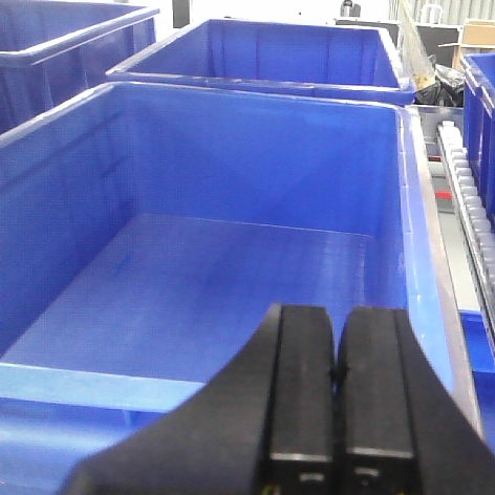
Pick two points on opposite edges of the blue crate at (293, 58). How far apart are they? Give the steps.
Real span ≈ 34.5 cm
Endpoints: (152, 46), (401, 68)
Span in pixels = √((401 − 152)² + (68 − 46)²) = 250 px
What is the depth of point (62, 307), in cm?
47.6
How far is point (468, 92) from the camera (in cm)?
83.4
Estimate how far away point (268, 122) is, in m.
0.565
